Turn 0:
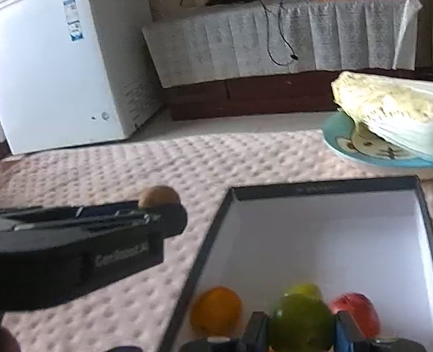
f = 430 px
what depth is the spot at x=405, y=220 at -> 34.7 cm.
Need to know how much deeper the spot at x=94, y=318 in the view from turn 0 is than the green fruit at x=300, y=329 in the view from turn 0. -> 21.6 cm.
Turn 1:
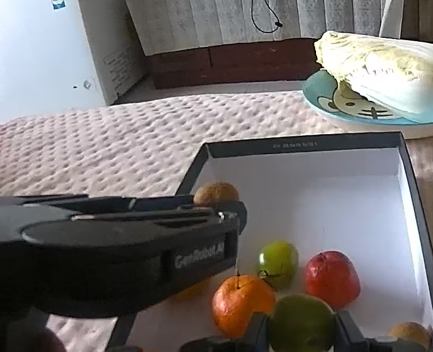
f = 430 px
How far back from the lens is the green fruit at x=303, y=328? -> 12.4 cm.
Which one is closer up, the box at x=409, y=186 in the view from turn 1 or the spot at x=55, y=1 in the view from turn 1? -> The box at x=409, y=186 in the view from turn 1.
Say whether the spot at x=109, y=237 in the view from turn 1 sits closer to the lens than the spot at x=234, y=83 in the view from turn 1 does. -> Yes.
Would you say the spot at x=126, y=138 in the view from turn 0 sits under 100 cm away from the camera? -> No.
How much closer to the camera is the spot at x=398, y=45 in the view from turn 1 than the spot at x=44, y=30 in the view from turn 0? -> 141.1 cm.
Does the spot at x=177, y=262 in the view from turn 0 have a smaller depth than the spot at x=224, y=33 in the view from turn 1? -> Yes.
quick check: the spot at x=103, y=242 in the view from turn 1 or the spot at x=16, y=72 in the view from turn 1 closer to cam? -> The spot at x=103, y=242 in the view from turn 1.
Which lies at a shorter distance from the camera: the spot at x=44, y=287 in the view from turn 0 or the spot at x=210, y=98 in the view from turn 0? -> The spot at x=44, y=287 in the view from turn 0.
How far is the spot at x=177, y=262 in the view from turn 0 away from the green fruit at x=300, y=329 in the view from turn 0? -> 26.6 cm.
